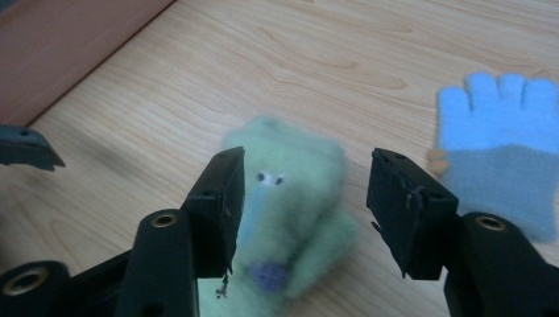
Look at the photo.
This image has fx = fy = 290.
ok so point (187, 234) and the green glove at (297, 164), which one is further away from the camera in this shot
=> the green glove at (297, 164)
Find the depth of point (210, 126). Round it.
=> approx. 22 centimeters
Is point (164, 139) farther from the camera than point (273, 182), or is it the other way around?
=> point (164, 139)
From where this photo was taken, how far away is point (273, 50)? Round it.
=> approx. 25 centimeters
